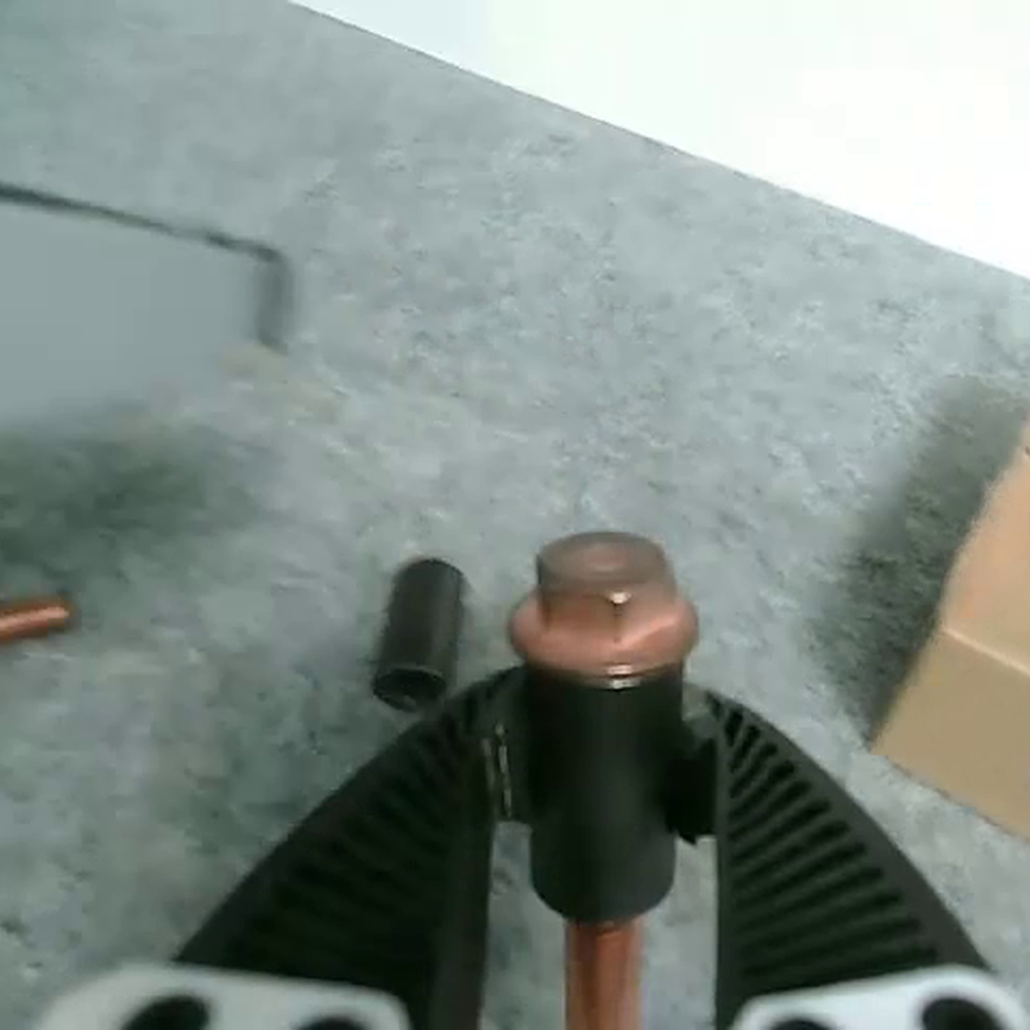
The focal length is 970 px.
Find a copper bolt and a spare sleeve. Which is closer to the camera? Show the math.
Copper bolt: pixel (604, 606), depth ≈ 9.5 cm
Spare sleeve: pixel (417, 631), depth ≈ 22.8 cm
Depths: 9.5 < 22.8
Closer: copper bolt
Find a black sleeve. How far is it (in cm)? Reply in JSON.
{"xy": [599, 784], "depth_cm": 10.3}
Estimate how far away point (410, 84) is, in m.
0.480
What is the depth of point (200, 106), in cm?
43.0
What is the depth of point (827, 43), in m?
0.418
